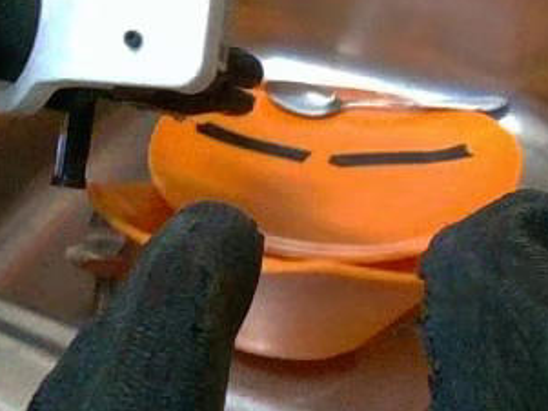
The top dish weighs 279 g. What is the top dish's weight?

279 g

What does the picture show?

A gripper with dark fingers is over orange dishes and a metal spoon on a shiny metal surface, with a white and black device at the upper left.

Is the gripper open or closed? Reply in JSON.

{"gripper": "open"}

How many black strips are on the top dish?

There are two black strips on it.

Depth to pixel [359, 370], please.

0.356 m

